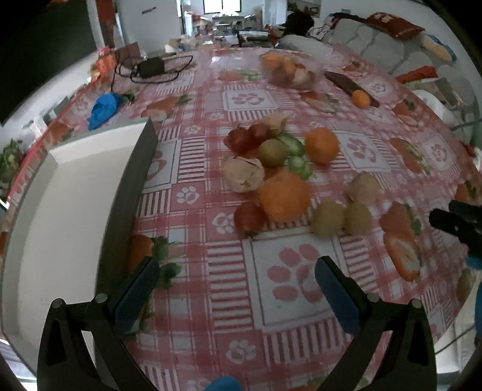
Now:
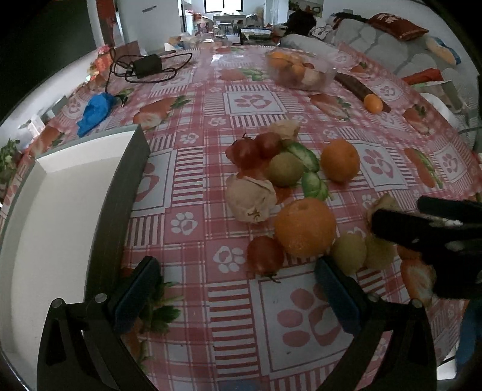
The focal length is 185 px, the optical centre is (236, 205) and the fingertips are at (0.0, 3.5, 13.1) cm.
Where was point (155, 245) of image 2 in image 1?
[162, 213]
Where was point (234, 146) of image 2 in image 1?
[230, 135]
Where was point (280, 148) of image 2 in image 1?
[269, 137]
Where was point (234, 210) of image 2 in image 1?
[230, 184]
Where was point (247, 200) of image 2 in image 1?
[239, 173]
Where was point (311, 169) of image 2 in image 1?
[297, 154]
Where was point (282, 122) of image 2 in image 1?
[272, 115]
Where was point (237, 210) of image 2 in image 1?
[232, 183]
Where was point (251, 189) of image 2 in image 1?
[243, 165]
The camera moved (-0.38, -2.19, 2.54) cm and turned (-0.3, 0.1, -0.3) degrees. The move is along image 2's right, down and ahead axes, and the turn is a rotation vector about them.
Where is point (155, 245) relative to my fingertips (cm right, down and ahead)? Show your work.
In image 1: (162, 213)
Lens distortion: too large to triangulate
Depth ≈ 11.8 cm
Right of the camera ≈ -5.6 cm
Down from the camera ≈ 2.8 cm
Offset = (right, down, depth) − fingertips = (-5.6, 2.8, 11.8) − (0.0, 3.5, 13.1) = (-5.6, -0.7, -1.3) cm
Is that point where the fingertips would close? no
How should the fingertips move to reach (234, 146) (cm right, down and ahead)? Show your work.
In image 1: (230, 135)
Lens distortion: too large to triangulate
Depth ≈ 14.4 cm
Right of the camera = (x − centre x) × depth ÷ focal length = (234 − 236) × 14.4 ÷ 185 = -0.2 cm
Down from the camera = (y − centre y) × depth ÷ focal length = (146 − 205) × 14.4 ÷ 185 = -4.6 cm
Offset = (right, down, depth) − fingertips = (-0.2, -4.6, 14.4) − (0.0, 3.5, 13.1) = (-0.2, -8.1, 1.3) cm
Is that point where the fingertips would close? no
